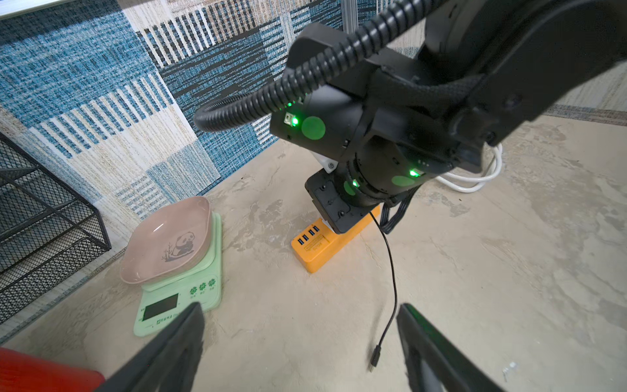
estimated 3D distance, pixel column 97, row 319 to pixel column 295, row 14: 73.8 cm
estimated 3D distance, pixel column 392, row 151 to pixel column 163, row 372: 14.3 cm
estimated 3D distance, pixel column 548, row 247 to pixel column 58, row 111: 74.5 cm
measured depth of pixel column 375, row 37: 7.2 cm
